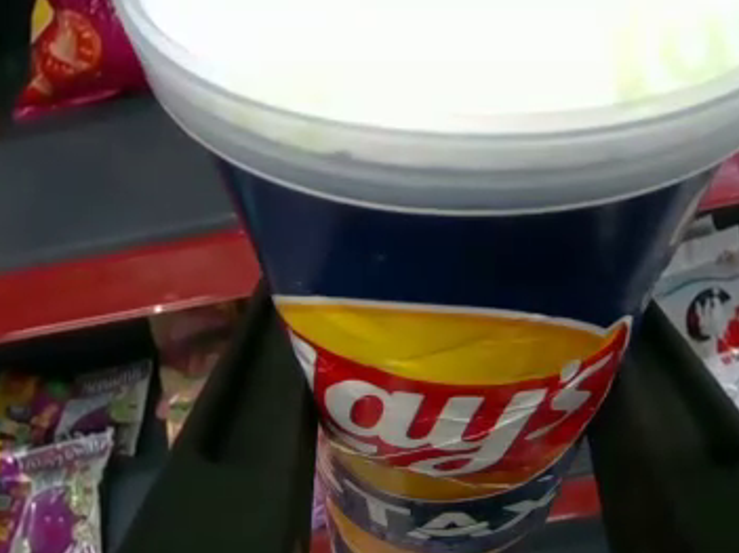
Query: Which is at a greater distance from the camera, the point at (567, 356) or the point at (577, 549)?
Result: the point at (577, 549)
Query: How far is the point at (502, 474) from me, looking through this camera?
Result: 93 millimeters
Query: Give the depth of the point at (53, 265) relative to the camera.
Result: 396 millimeters
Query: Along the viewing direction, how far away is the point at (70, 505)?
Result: 732 millimeters
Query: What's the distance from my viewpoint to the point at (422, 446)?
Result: 87 millimeters
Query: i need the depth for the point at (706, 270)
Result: 771 millimeters
